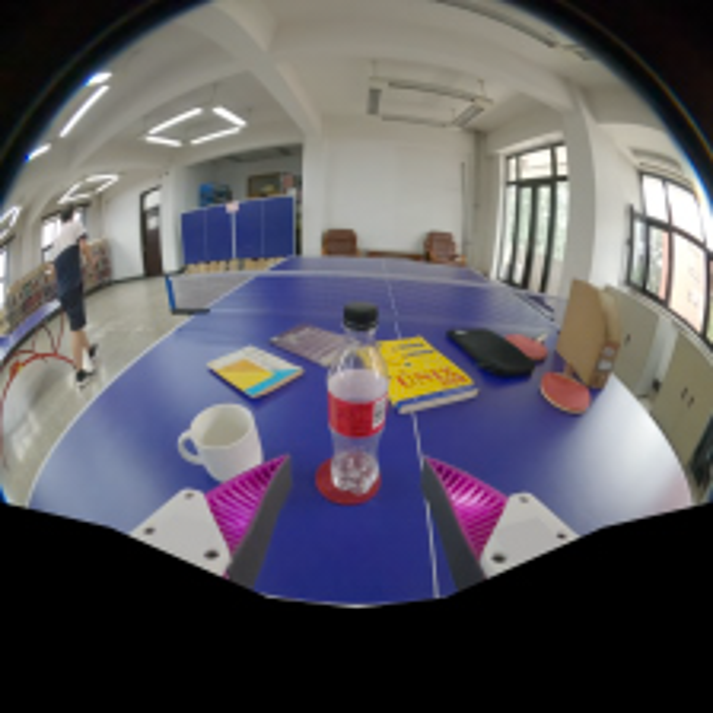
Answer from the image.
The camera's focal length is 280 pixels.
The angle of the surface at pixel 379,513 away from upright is 90°.
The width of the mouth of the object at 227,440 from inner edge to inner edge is 7.8 cm.
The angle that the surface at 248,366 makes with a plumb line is 89°.
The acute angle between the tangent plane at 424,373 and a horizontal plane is 2°.
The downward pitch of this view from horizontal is 28°.
